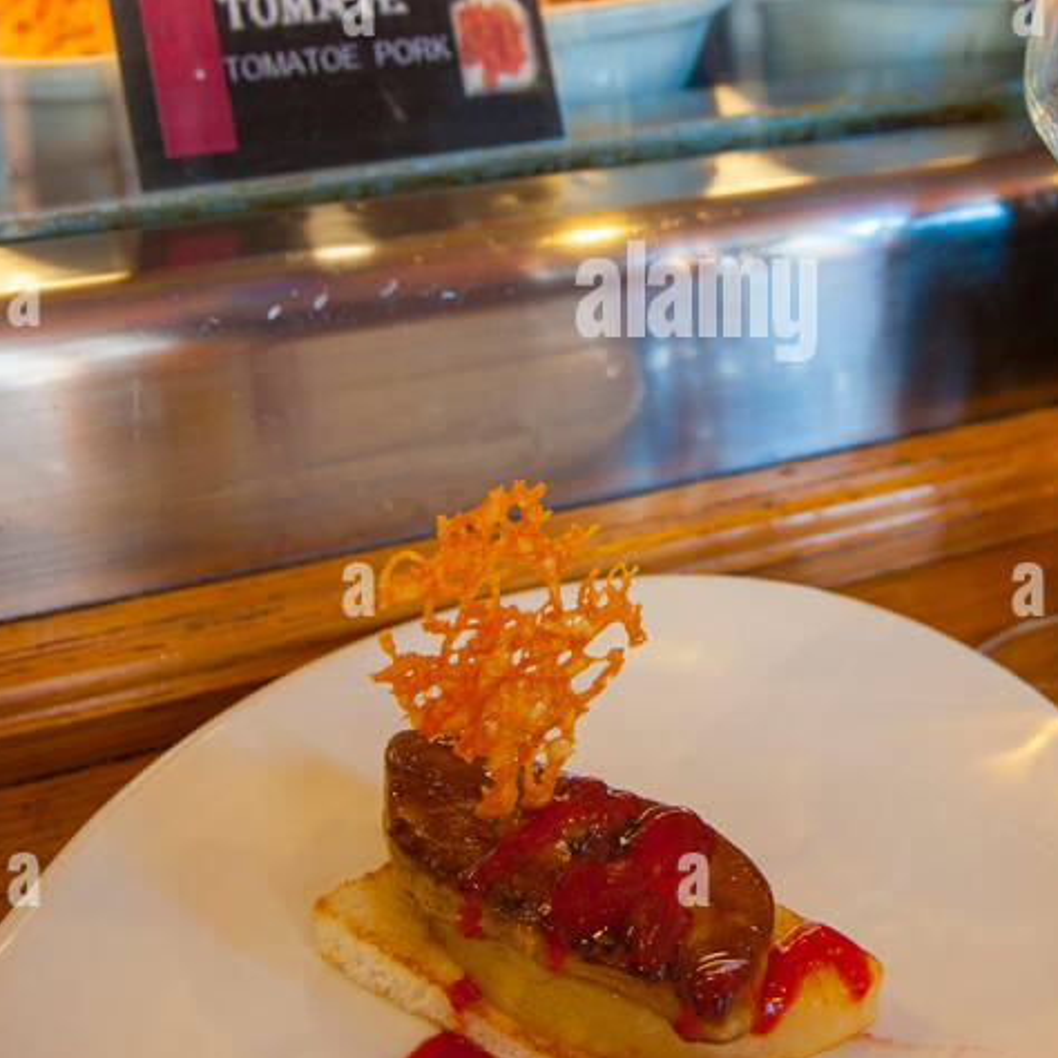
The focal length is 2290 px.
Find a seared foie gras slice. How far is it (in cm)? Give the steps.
Location: (588, 885)
Endpoints: (385, 795), (764, 965)
Apparent size = sqrt((764 - 385)^2 + (965 - 795)^2) = 415 px
True size ≈ 6.9 cm
Distance from the camera = focal length * true size / apparent size = 2290 * 6.9 / 415 = 38.1 cm
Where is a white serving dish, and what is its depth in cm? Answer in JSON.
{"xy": [88, 90], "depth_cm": 49.8}
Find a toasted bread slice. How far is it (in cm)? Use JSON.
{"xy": [496, 1032], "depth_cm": 39.1}
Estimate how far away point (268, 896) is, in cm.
40.6
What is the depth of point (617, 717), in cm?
45.0
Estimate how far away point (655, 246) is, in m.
0.534
